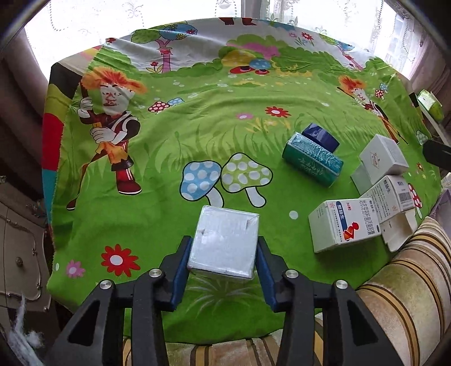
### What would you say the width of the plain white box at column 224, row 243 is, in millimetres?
39 millimetres

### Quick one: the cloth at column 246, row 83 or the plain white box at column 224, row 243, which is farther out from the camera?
the cloth

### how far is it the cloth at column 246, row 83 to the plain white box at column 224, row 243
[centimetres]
32.5 centimetres

